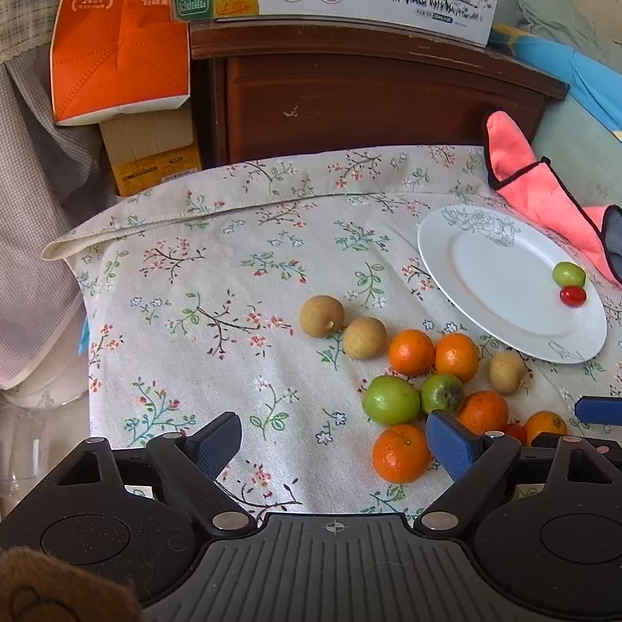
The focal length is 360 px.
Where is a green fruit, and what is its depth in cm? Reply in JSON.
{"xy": [390, 400], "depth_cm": 19.2}
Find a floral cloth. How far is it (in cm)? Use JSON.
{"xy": [196, 275], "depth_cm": 26.3}
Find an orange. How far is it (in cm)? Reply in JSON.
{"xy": [401, 450], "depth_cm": 17.6}
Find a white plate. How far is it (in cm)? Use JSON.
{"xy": [488, 260], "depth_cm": 31.5}
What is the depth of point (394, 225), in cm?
32.9
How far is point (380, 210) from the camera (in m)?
0.344
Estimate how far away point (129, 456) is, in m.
0.085
